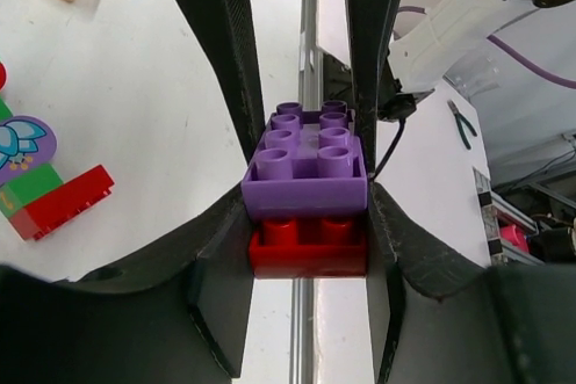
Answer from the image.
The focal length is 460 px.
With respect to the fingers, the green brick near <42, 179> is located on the left.
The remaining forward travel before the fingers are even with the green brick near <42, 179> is 9.6cm.
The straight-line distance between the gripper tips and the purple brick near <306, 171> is 1.6cm.
